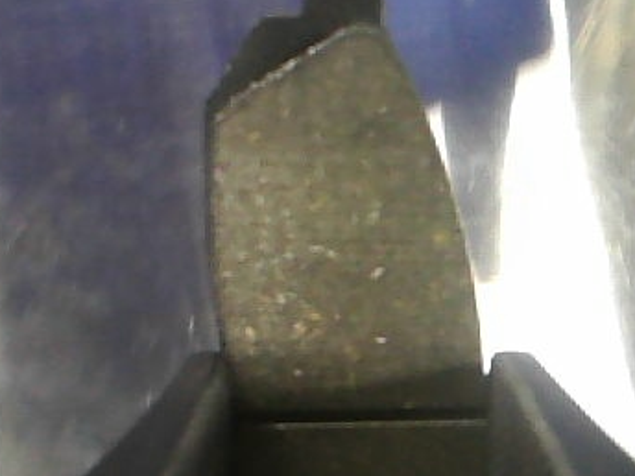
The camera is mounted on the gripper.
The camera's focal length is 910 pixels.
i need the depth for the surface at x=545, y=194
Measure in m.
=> Looks like 0.396 m.
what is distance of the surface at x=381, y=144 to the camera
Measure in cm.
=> 11.3 cm or so.
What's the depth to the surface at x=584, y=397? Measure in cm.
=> The surface at x=584, y=397 sits about 33.7 cm away.
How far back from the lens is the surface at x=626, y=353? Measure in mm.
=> Close to 352 mm.
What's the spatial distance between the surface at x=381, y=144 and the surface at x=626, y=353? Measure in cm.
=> 27.0 cm or so.
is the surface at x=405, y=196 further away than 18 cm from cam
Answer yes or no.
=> no
